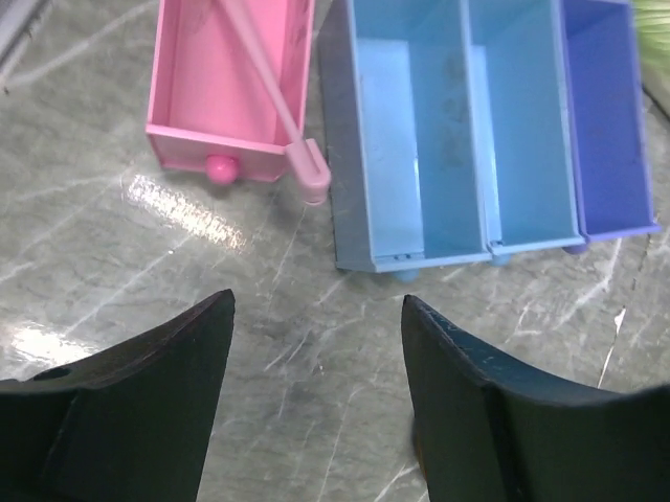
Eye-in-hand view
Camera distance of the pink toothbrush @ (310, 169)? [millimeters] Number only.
192
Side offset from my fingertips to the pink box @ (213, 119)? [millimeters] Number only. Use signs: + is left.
74
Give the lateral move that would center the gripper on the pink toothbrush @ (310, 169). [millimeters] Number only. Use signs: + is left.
6
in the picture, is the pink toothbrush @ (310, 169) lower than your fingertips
no
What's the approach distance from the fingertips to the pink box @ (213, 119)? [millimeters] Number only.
152
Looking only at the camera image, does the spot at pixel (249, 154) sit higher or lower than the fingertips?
higher
